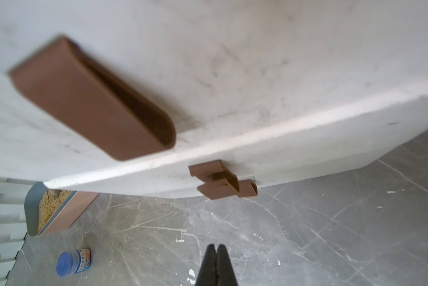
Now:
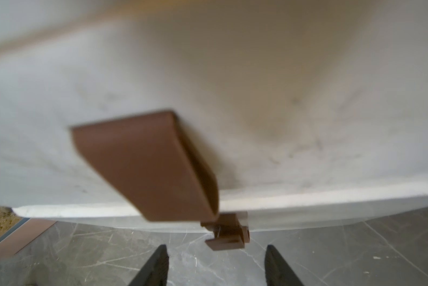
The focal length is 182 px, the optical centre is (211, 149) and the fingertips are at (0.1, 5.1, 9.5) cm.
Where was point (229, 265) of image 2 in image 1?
[242, 215]
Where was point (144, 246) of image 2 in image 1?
[167, 208]
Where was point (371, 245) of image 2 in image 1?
[385, 181]
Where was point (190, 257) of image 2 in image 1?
[207, 213]
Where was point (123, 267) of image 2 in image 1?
[152, 228]
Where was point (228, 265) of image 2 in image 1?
[242, 216]
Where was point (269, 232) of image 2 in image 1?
[280, 185]
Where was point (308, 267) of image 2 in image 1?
[318, 209]
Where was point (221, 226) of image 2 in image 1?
[212, 176]
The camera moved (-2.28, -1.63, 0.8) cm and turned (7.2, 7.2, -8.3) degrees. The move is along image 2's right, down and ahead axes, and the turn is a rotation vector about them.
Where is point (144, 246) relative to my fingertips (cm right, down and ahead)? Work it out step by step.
Match in image 1: (167, 208)
Lens distortion: small, but non-square pixels can throw off triangulation
Depth ≈ 23.3 cm
Right of the camera ≈ -8.7 cm
Down from the camera ≈ 11.5 cm
From the fingertips = (right, down, depth) − fingertips = (-8.7, 11.5, 23.3) − (0.1, 5.1, 9.5) = (-8.8, 6.4, 13.8) cm
Would the fingertips close on that exact spot? no
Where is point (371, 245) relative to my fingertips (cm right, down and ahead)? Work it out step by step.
Match in image 1: (385, 181)
Lens distortion: small
Corrected for the turn = (385, 181) rotated by (-7.2, -7.2, 8.3) degrees = (344, 223)
Disparity in x = 344 − 371 = -27 px
Pixels from centre = 344 − 211 = 133 px
Depth = (focal length × move right − pixels from centre × move ahead) ÷ disparity = (182 × (-2.28) − 133 × 0.8) ÷ (-27) = (-414.96 − 106.4) ÷ (-27) = -521.36 ÷ (-27) = 19.3 cm
Right of the camera ≈ 17.1 cm
Down from the camera ≈ 9.5 cm
From the fingertips = (right, down, depth) − fingertips = (17.1, 9.5, 19.3) − (0.1, 5.1, 9.5) = (17.0, 4.4, 9.8) cm
Would the fingertips close on that exact spot? no
